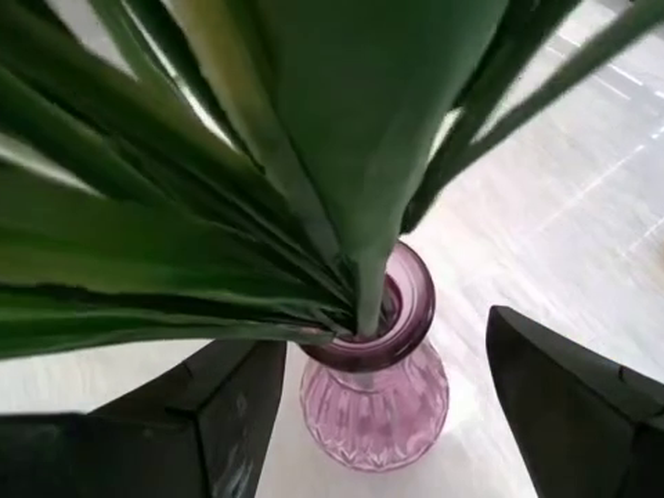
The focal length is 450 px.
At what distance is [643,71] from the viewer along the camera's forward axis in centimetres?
30.9

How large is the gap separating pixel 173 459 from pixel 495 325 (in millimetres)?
71

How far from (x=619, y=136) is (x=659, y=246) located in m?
0.083

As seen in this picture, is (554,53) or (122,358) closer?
(122,358)

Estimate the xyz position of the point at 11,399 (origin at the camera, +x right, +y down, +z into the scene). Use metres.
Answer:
(-0.182, 0.085, 0.257)

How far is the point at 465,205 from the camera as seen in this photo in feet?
0.906

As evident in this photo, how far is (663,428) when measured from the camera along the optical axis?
0.176 ft

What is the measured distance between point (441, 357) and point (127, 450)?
211mm

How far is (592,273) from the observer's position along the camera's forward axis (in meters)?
0.245

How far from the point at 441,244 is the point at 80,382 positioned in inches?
8.77

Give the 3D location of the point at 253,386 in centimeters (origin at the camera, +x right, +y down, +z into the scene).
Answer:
(-1.4, 2.4, 7.9)

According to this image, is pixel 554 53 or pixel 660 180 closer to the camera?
pixel 660 180

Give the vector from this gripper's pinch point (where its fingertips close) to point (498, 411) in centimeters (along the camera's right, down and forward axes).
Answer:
(6.9, 6.2, 11.1)

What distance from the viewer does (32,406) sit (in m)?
0.253

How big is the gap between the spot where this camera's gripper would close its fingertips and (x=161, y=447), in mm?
68

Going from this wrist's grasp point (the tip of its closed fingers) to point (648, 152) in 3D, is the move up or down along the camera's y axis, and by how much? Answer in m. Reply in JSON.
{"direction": "up", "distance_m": 0.081}

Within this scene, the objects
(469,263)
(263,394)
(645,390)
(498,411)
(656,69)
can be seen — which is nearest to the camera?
(645,390)

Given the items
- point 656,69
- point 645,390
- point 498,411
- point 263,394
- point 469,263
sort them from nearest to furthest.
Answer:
point 645,390, point 263,394, point 498,411, point 469,263, point 656,69

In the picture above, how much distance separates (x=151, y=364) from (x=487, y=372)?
0.185m

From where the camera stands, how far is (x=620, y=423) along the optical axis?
2.31 inches

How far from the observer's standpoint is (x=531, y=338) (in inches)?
3.30

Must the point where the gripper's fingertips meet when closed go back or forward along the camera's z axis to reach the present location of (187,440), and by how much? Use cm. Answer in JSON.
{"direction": "back", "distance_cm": 5.4}

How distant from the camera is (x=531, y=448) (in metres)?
0.083

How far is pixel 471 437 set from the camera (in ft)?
0.706

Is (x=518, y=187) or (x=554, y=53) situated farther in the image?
(x=554, y=53)

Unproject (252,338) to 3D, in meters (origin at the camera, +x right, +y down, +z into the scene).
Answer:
(-0.015, 0.017, 0.084)

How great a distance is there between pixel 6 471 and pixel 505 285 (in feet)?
0.806
